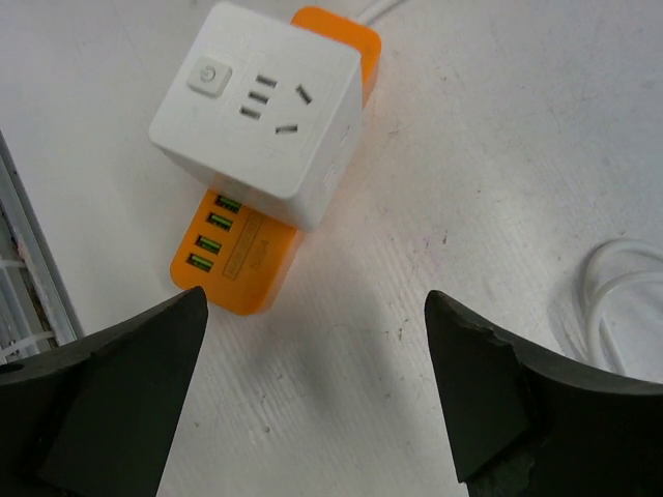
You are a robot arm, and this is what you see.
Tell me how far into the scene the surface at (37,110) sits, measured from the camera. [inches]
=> I'd estimate 9.3 in.
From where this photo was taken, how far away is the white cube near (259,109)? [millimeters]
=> 138 mm from the camera.
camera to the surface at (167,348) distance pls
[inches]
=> Maybe 4.6 in.
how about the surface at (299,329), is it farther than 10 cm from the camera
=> yes
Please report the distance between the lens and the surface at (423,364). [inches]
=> The depth is 8.6 in.
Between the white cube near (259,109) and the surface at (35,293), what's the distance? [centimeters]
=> About 18.6 cm.
